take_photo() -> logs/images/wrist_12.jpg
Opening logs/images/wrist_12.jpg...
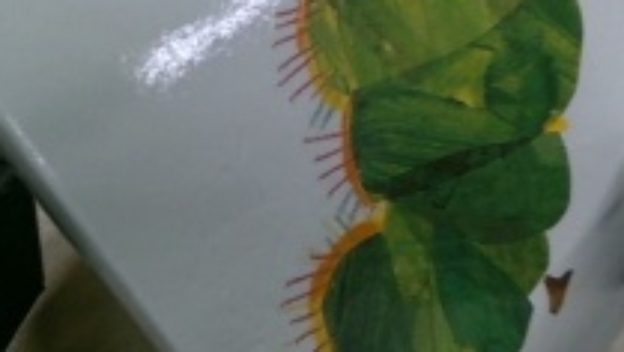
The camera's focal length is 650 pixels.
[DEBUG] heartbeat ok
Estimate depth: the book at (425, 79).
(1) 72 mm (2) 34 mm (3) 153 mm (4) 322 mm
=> 1
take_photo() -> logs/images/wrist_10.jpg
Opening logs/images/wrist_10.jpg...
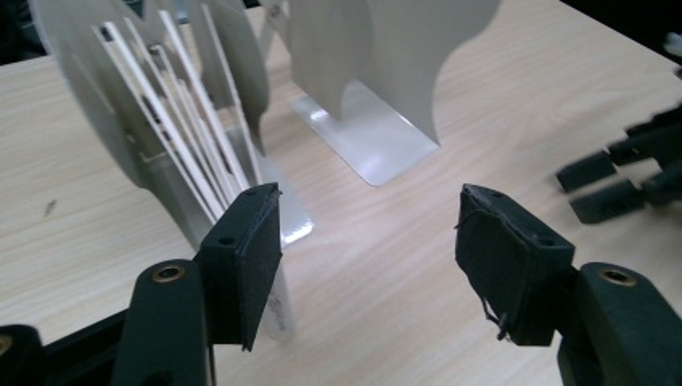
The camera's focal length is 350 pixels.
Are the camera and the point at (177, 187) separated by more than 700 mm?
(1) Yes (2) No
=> 2
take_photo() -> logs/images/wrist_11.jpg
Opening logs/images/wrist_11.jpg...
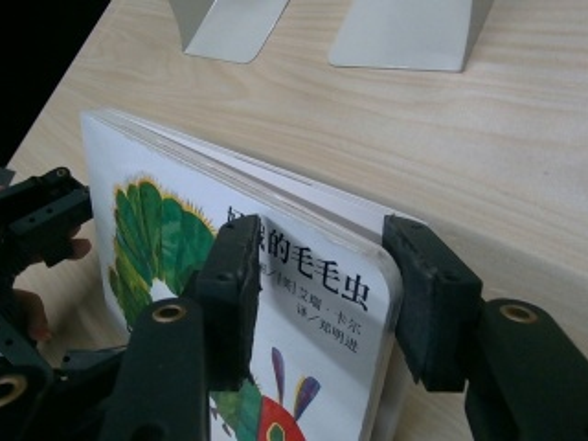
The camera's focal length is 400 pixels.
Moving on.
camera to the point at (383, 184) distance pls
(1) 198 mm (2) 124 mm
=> 1
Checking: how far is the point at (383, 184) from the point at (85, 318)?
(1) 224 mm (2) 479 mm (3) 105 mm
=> 1
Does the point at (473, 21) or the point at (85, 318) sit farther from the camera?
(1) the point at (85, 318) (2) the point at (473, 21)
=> 1
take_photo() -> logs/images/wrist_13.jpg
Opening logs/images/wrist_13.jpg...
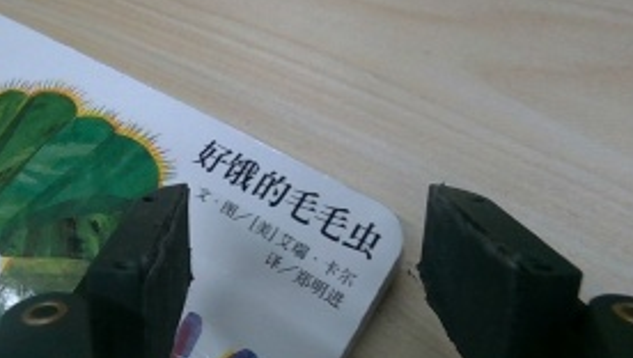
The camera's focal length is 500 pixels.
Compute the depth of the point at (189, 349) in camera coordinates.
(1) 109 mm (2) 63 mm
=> 1
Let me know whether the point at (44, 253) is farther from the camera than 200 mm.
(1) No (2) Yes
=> 1
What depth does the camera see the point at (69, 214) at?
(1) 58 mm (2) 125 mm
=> 2
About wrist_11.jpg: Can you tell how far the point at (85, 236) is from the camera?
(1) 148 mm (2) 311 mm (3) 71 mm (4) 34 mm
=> 2
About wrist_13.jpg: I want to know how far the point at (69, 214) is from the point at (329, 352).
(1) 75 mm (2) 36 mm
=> 1
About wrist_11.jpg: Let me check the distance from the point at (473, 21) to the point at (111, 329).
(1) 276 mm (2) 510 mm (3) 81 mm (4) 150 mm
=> 1
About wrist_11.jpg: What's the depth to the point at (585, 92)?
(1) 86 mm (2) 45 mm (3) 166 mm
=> 3
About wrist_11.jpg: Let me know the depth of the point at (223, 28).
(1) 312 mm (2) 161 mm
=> 1
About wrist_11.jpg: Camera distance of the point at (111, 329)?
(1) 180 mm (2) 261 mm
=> 2
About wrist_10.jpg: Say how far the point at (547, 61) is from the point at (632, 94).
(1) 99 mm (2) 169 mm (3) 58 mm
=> 1
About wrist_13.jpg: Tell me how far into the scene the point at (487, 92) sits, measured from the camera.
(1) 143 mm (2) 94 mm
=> 1
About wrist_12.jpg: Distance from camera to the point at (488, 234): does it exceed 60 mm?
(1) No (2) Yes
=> 2
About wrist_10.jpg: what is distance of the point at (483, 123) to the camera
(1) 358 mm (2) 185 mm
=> 1
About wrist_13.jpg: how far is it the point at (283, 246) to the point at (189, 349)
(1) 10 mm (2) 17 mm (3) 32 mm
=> 3
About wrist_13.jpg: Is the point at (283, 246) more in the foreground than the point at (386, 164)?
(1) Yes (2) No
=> 1
